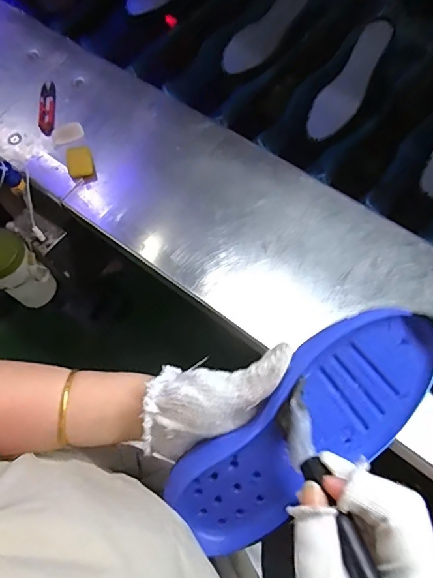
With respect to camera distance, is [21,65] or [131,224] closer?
[131,224]

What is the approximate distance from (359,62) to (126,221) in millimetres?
438

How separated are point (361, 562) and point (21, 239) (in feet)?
1.991

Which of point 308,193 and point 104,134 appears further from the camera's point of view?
point 104,134

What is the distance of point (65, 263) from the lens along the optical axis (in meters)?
0.715

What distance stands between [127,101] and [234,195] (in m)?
0.252

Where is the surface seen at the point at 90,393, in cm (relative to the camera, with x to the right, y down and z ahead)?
(-9.7, 8.1, 35.1)

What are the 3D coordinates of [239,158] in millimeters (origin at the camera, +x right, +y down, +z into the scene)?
(33, -186, 650)

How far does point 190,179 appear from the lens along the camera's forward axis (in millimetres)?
647

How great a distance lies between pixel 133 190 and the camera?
65.3cm

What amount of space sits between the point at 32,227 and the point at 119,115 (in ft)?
0.720

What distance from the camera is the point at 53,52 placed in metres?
0.755

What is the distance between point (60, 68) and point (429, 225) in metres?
0.626

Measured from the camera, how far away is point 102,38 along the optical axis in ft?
2.755

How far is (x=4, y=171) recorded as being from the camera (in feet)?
2.021

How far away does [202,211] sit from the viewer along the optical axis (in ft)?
2.044

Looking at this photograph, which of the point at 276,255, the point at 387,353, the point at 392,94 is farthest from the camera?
the point at 392,94

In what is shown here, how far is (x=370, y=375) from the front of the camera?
0.323 meters

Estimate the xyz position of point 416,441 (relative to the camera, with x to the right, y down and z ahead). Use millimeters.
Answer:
(223, 171, 508)

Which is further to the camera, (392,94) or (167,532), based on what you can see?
(392,94)

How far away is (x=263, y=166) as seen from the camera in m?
0.639

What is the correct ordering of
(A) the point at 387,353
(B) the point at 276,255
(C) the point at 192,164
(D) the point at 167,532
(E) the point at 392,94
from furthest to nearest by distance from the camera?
(E) the point at 392,94, (C) the point at 192,164, (B) the point at 276,255, (A) the point at 387,353, (D) the point at 167,532

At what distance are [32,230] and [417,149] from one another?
1.907 feet
